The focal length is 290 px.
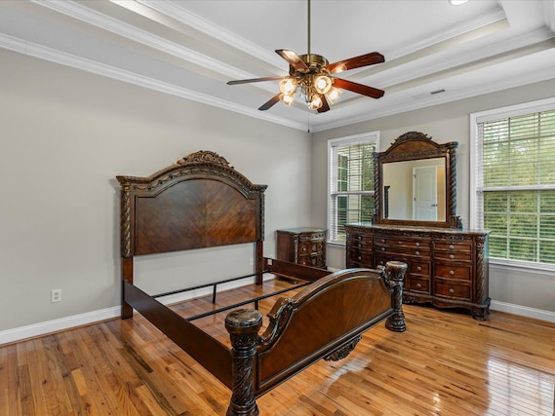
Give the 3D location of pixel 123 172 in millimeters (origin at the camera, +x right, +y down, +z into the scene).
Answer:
(-1785, -409, 3443)

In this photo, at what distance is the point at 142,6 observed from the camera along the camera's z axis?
8.63 feet

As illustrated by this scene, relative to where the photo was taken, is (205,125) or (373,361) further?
(205,125)

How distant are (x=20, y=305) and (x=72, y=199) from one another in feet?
3.57

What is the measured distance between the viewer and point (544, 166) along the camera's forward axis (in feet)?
10.4

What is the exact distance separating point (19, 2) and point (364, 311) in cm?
367

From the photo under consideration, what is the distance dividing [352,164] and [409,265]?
2.11 m

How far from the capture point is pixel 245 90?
3.82 meters

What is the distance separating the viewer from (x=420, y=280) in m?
3.59

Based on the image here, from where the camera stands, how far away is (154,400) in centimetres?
195

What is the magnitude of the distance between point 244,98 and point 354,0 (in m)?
2.01

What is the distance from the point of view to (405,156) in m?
4.20

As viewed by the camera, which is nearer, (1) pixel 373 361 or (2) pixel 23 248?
(1) pixel 373 361

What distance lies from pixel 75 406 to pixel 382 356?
2.26 meters

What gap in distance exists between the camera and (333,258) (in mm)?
5255

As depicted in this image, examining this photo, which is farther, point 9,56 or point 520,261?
point 520,261

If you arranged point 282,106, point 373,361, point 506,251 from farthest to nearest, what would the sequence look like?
point 282,106, point 506,251, point 373,361

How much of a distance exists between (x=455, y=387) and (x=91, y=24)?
162 inches

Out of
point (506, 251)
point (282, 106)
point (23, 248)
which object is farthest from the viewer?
point (282, 106)

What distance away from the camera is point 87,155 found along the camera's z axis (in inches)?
126

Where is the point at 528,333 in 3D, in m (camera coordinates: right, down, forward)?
(2.50, 1.25, 2.80)

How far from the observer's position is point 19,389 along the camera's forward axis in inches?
83.4

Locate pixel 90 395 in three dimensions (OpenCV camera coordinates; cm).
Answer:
(-128, 128, 204)
